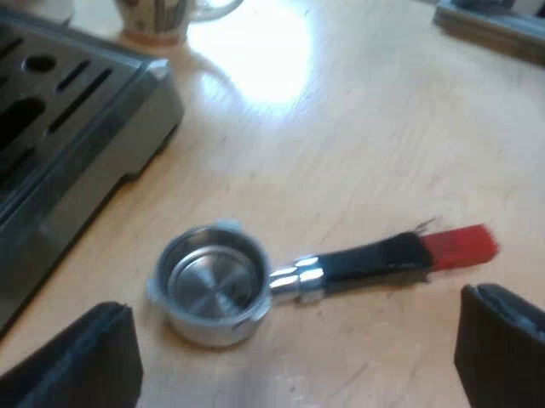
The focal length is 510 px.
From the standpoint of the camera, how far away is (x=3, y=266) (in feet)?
0.78

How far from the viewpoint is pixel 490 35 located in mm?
510

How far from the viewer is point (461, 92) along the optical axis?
46.2cm

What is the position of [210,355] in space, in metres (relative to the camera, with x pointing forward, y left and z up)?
(0.276, 0.037, -0.074)

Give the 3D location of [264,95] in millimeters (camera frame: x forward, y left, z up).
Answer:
(422, 12, 99)

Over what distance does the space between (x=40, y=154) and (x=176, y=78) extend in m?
0.17

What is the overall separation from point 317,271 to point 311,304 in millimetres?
24

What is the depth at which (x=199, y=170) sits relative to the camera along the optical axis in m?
0.36

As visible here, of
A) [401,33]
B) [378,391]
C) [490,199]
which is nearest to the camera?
[378,391]

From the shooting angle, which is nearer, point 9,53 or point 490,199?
point 9,53

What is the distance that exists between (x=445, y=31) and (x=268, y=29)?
183 mm

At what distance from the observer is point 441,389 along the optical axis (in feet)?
0.93

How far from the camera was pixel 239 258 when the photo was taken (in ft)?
0.93

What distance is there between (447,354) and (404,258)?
59 mm

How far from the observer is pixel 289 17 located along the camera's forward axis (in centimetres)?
50.1

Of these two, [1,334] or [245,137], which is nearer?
[1,334]

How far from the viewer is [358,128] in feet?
1.35
